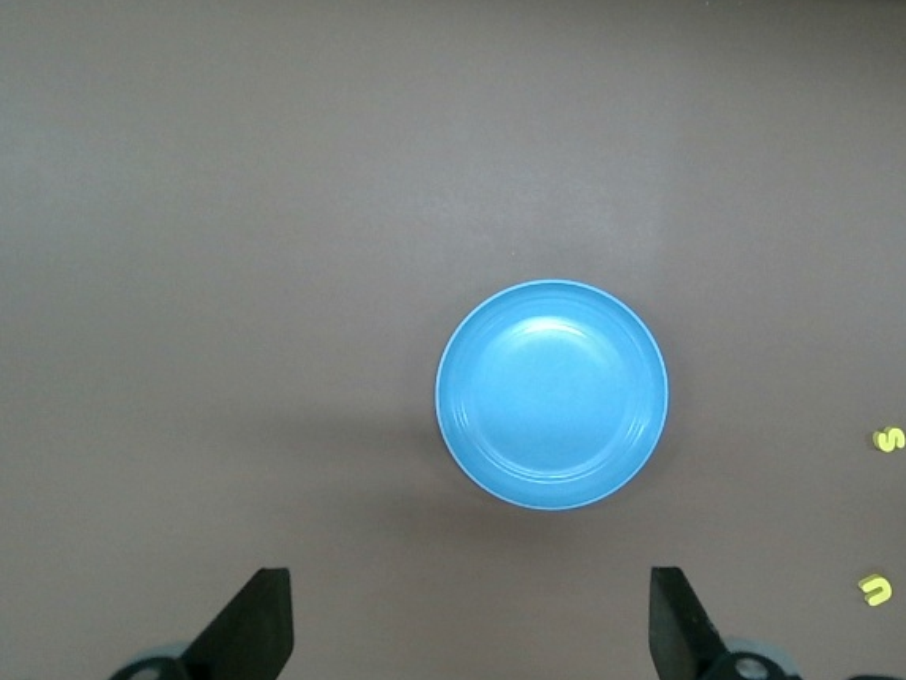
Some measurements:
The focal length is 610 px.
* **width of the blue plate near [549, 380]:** 19.8 centimetres.
